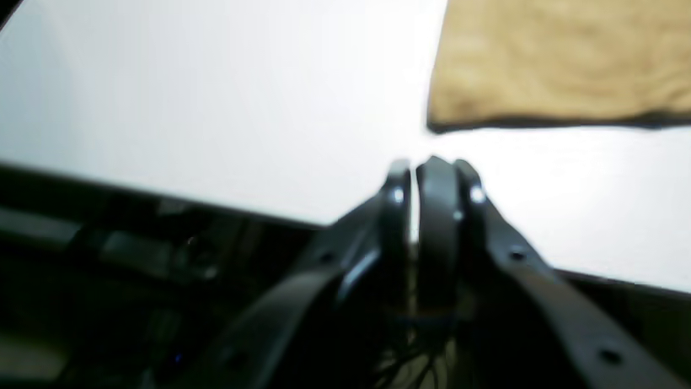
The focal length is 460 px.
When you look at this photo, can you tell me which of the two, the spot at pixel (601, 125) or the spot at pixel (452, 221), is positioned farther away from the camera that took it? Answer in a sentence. The spot at pixel (601, 125) is further away.
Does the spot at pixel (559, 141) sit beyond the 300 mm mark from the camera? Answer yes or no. no
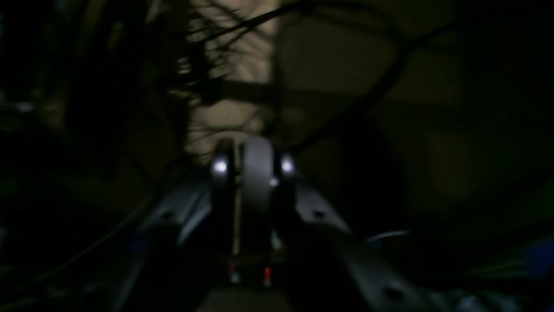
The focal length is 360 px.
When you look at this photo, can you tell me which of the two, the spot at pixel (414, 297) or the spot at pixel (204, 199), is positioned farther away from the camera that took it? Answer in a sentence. The spot at pixel (204, 199) is further away.
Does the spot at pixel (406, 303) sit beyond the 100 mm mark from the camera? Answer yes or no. no
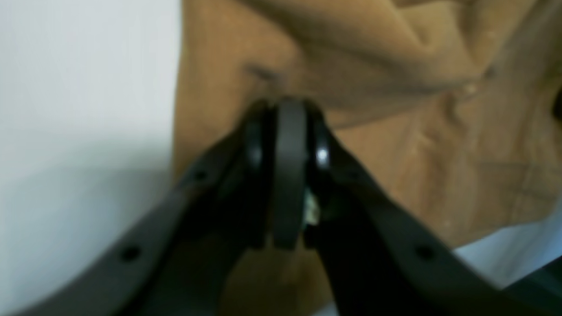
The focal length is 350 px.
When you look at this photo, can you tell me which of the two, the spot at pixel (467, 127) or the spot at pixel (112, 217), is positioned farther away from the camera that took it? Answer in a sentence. The spot at pixel (467, 127) is further away.
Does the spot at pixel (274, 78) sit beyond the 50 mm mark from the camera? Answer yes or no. yes
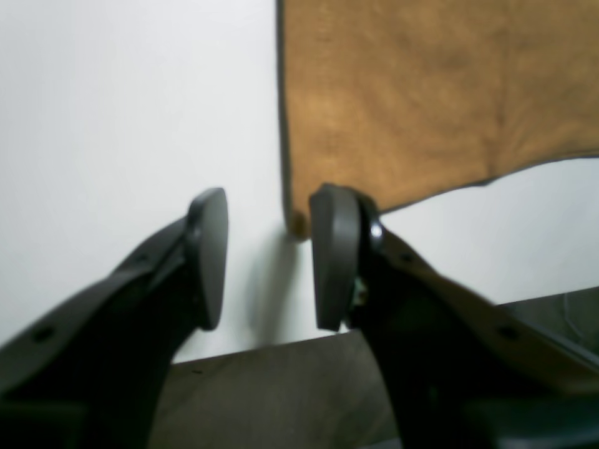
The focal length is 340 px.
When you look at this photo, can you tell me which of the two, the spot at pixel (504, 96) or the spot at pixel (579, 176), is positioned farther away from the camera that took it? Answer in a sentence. The spot at pixel (579, 176) is further away.
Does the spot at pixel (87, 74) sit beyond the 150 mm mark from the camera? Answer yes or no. no
